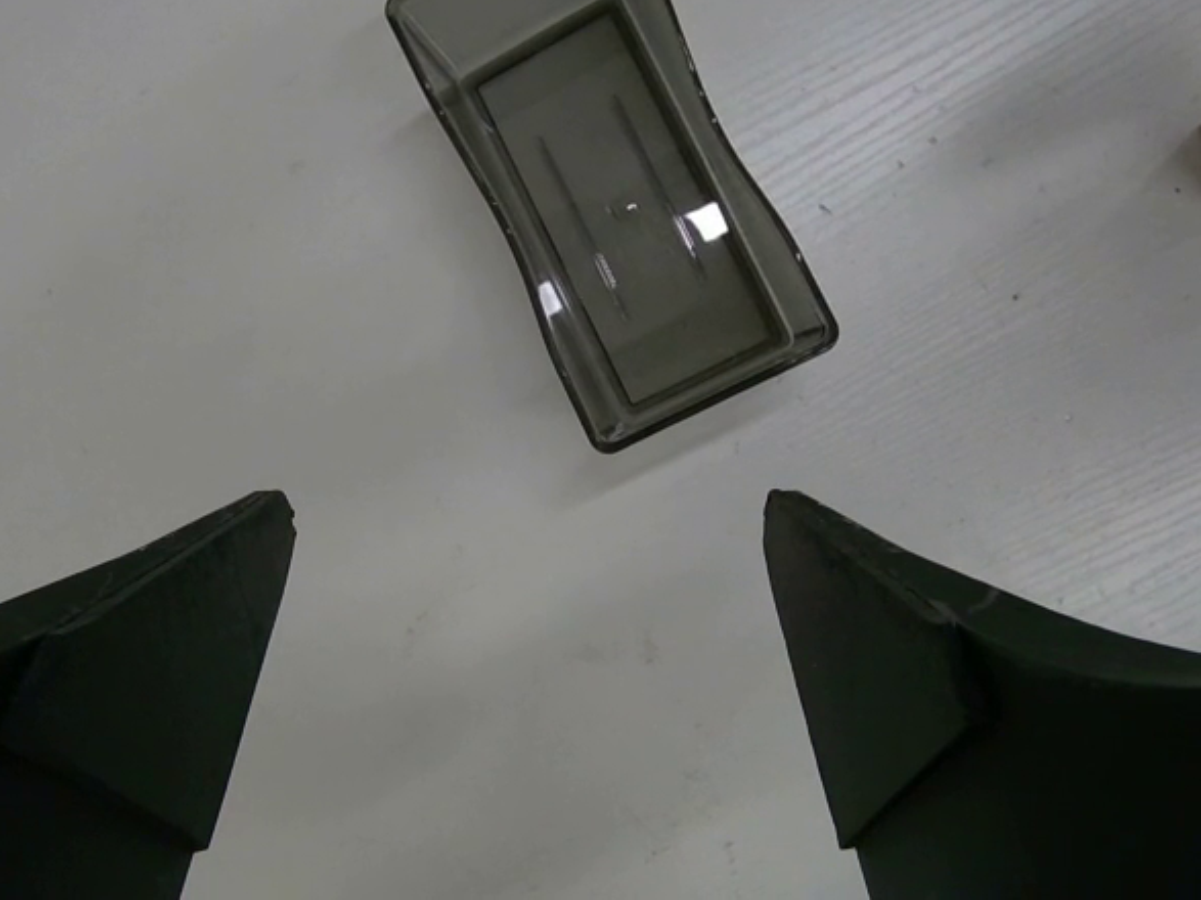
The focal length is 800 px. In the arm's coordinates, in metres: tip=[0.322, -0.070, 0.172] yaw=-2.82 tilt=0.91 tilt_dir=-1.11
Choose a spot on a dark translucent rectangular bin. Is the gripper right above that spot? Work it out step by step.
Dark translucent rectangular bin: pixel (672, 285)
Going straight down, the gripper lands at: (614, 465)
Offset right in the image ≈ 0.022 m
Offset up in the image ≈ 0.067 m
Image right, in the arm's axes = (cos(yaw), sin(yaw)) = (cos(-2.82), sin(-2.82)) = (-0.949, -0.316)
Image up, in the arm's axes = (-sin(yaw), cos(yaw)) = (0.316, -0.949)
Move = offset right × image right + offset up × image up = 0.022 × (-0.949, -0.316) + 0.067 × (0.316, -0.949) = (0.000, -0.071) m
Goal = tip + move = (0.322, -0.070) + (0.000, -0.071) = (0.322, -0.141) m
Length of the move = √(0.000² + (-0.071)²) = 0.071 m
Lined up (within 0.02 m)? 0.071 ≥ 0.02, so no
